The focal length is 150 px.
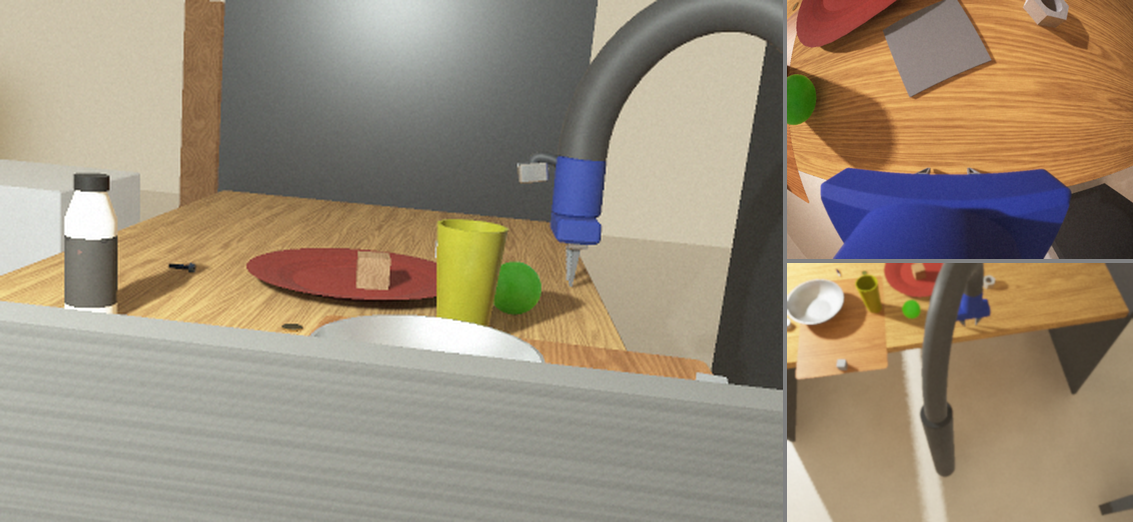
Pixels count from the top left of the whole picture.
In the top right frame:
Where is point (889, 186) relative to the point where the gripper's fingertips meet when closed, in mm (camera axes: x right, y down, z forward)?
(-16, -14, -80)

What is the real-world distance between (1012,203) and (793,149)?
0.301m

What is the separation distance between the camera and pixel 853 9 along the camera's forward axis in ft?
0.306

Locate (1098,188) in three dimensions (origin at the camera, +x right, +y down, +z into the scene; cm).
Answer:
(111.5, 47.5, 76.8)

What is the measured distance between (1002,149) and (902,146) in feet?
0.294

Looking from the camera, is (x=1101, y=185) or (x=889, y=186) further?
(x=1101, y=185)

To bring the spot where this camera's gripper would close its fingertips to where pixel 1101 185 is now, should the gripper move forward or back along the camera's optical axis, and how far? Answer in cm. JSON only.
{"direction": "forward", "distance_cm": 66.8}

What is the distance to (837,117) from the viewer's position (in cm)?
12.3

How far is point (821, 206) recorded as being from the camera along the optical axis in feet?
2.913

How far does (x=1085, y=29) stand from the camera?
4.02 inches

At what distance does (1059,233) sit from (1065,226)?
69mm

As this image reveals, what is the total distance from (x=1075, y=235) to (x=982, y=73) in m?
0.878

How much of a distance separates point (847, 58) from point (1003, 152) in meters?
0.181

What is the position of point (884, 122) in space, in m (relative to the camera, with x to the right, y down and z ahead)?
(-0.068, -0.006, 0.124)

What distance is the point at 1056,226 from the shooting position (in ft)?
0.135

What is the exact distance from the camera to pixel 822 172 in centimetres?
13.6

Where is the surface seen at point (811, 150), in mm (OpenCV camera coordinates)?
(-204, 29, 131)

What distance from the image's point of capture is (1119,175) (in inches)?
31.70

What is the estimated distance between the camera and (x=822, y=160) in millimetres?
133

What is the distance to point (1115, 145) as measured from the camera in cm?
12.7

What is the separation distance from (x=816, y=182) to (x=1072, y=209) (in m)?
1.981
